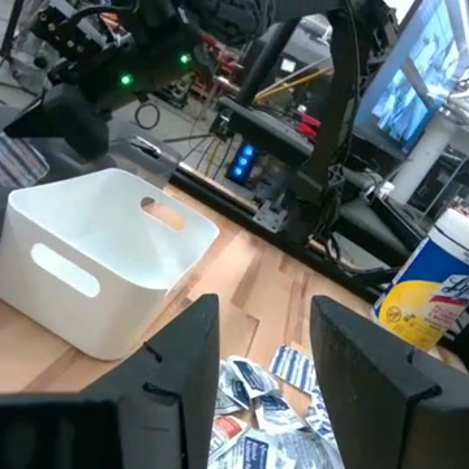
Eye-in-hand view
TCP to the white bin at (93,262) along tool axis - 17.1 cm
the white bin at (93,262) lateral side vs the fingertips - left
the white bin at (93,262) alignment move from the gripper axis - left: 10.5 cm; down: 6.0 cm
